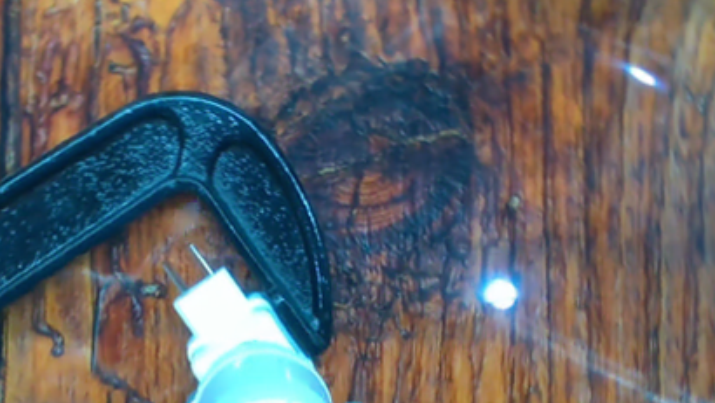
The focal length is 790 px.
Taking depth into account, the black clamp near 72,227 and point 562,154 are 23.0 centimetres apart.
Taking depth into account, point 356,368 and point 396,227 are 6.9 centimetres apart.
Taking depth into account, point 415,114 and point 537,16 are 7.3 centimetres apart.
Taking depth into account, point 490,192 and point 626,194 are 6.7 centimetres apart.
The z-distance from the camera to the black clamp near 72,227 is 33.4 centimetres.
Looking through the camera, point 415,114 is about 37.3 centimetres away.
